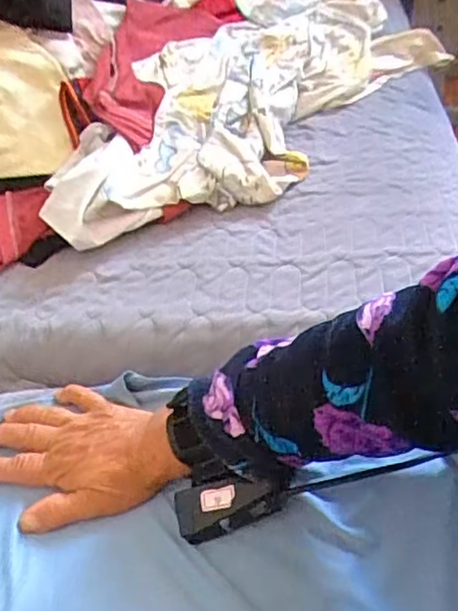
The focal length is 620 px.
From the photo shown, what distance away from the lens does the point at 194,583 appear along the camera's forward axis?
0.380 meters

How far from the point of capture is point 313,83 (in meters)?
0.870

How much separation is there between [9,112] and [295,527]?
0.545m

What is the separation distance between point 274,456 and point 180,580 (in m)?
0.100

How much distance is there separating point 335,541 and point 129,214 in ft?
1.292

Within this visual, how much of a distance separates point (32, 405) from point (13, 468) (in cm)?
7.1

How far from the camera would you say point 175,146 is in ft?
2.362

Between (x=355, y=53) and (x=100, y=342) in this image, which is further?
(x=355, y=53)

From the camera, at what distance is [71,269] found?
2.090ft

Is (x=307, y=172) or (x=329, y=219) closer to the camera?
(x=329, y=219)

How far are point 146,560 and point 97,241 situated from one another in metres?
0.349

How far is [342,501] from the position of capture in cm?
41.2

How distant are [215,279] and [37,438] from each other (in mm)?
224

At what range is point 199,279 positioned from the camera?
0.602 m

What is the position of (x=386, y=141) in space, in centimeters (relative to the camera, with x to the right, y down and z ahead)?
(19.4, -20.2, 76.1)

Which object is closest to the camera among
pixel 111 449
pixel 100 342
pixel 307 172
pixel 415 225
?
pixel 111 449

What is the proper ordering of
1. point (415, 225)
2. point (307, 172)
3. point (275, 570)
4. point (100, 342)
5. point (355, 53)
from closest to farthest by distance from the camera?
point (275, 570) → point (100, 342) → point (415, 225) → point (307, 172) → point (355, 53)

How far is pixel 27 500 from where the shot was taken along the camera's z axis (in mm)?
455

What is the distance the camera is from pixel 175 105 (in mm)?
764

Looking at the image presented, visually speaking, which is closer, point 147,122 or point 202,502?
point 202,502

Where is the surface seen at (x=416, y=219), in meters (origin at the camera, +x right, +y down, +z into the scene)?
(0.195, -0.089, 0.639)

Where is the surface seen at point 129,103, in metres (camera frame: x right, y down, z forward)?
(-0.116, -0.236, 0.737)

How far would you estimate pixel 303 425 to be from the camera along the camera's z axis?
0.365 meters
